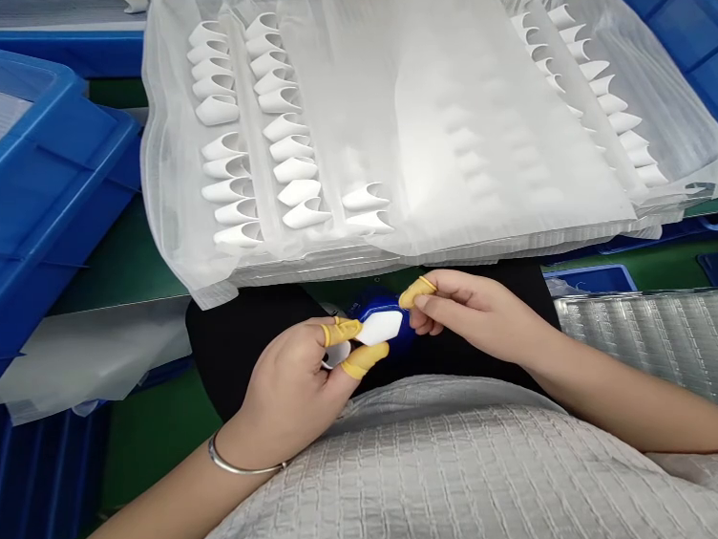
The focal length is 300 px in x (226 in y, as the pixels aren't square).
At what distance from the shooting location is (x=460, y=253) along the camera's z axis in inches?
10.87

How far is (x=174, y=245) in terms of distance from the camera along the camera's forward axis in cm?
23.6

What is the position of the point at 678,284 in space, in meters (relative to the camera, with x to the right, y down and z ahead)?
(1.392, 0.090, 1.138)

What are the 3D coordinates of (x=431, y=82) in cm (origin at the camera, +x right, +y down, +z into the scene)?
(7.0, -24.2, 27.0)

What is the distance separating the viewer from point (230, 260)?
0.231 meters

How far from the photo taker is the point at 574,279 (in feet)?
3.056

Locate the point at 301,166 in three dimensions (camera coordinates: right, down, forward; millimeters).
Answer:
(-50, -122, 266)

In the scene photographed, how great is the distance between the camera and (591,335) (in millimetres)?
506

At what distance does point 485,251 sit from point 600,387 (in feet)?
0.532

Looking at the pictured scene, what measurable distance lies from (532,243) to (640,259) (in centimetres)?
138.9

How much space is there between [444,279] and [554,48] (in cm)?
35.5

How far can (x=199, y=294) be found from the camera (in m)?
0.287

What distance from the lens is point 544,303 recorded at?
0.478 metres

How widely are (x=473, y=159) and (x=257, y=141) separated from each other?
193 millimetres

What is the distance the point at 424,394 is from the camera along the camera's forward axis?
319 millimetres

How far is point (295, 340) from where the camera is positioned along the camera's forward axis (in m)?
0.204
